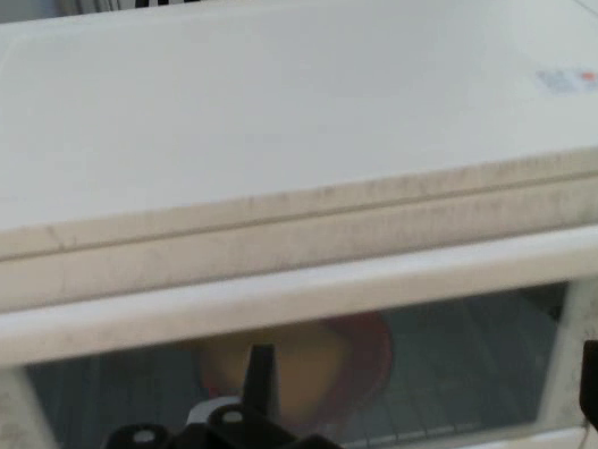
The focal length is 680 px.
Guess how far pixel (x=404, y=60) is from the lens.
46.5 cm from the camera.
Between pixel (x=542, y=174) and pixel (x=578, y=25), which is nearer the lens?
Pixel (x=542, y=174), by the look of it.
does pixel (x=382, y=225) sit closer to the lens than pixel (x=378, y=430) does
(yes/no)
Yes.
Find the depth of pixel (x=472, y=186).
36.4 cm or so.
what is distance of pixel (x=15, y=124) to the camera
That's 42.6 cm.
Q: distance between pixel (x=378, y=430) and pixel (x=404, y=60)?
My estimate is 25.9 cm.
